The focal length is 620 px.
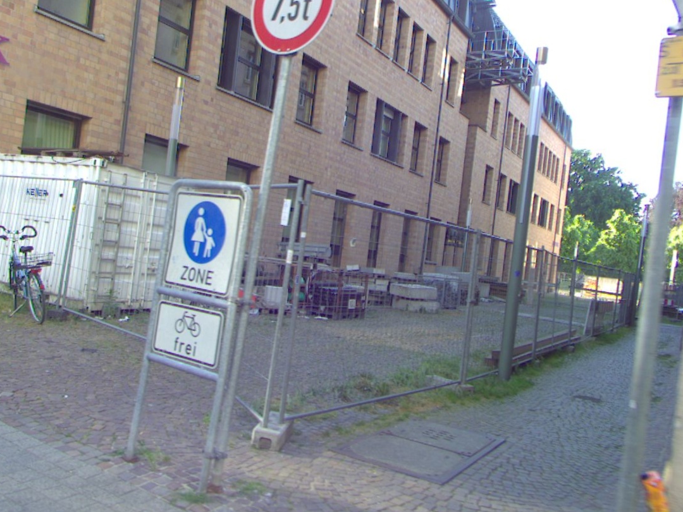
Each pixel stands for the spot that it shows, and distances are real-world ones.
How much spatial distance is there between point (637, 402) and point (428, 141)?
21.3 meters

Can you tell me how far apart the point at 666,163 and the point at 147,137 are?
14.0 meters

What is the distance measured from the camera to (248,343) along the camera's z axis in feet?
29.1

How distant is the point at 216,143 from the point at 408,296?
667 centimetres

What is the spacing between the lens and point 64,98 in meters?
12.5

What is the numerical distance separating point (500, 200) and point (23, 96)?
3316 cm

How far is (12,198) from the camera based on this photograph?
10.3 meters

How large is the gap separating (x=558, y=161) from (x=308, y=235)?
52.2m

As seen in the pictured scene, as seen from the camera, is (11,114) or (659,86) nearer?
(659,86)

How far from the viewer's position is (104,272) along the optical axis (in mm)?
9739

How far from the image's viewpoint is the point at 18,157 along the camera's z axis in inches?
405

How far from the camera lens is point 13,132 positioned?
11617 mm

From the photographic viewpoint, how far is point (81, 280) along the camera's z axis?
9479 millimetres

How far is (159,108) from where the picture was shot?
14.7 metres

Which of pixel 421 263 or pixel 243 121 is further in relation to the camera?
pixel 421 263

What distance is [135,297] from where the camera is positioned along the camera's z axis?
10.4 m

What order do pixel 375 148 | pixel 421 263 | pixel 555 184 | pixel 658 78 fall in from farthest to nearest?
pixel 555 184
pixel 421 263
pixel 375 148
pixel 658 78

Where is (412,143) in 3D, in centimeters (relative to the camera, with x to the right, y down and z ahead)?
(303, -471, 2728)

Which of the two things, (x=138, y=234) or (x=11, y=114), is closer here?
(x=138, y=234)

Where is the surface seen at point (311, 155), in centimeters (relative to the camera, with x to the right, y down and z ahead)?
(-102, -319, 2052)

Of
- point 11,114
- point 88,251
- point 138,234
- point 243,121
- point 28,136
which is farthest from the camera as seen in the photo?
point 243,121

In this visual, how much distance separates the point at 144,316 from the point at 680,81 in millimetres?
9099

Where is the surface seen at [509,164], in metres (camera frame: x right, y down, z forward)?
(10.68, -5.60, 40.52)
